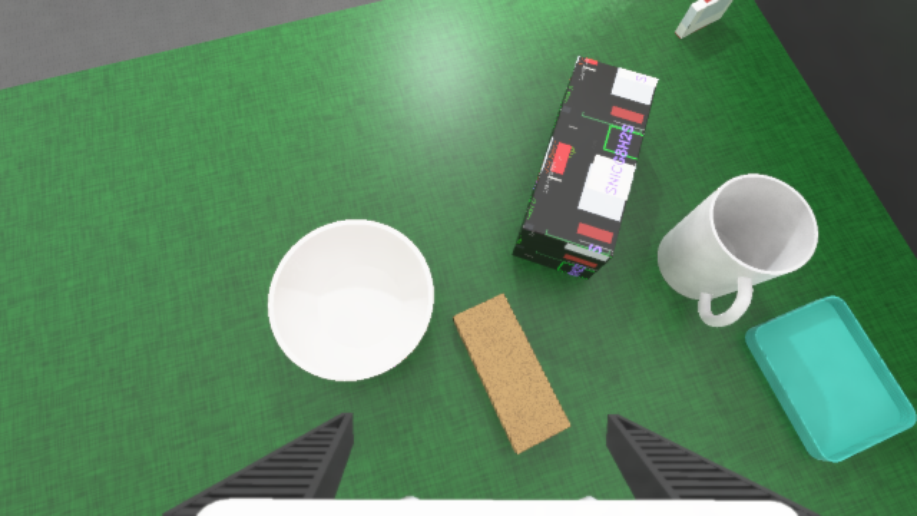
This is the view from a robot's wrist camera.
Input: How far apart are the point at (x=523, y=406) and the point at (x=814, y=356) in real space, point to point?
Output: ~0.280 metres
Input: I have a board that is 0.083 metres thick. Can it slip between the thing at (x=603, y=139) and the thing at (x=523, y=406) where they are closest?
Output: No
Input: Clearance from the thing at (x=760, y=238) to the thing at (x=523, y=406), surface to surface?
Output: ~0.145 metres
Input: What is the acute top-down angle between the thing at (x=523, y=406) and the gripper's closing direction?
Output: ~64°
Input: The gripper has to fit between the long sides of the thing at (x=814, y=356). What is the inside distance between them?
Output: ~0.095 metres
